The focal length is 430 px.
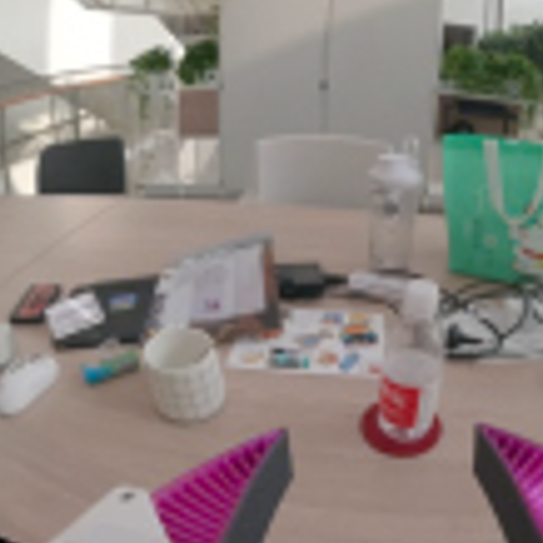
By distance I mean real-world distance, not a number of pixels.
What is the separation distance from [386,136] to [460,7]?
502.9 cm

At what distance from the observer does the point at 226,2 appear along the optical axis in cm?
255.1

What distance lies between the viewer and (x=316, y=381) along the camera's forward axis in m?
0.52

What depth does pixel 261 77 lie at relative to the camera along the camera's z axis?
2.72 m

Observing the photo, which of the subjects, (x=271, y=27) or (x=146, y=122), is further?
(x=146, y=122)

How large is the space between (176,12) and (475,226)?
6.11 m

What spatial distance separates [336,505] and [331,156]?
92.6 centimetres

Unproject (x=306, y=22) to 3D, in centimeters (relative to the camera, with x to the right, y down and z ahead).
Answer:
(13.7, -161.2, 250.7)

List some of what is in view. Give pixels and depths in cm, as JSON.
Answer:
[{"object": "upright cup", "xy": [186, 376], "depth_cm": 43.0}]

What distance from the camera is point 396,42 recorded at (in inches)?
95.85

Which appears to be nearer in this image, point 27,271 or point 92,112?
point 27,271

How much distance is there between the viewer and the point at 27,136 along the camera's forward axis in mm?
3408

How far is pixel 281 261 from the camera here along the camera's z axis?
80.2cm

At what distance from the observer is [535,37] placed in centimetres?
359.4

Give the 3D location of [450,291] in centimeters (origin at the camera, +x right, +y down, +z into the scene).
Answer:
(29.5, 3.4, 68.1)

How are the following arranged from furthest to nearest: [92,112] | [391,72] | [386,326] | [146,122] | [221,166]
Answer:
[92,112], [146,122], [221,166], [391,72], [386,326]

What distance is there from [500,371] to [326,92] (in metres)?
2.54

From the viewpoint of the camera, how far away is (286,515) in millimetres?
352
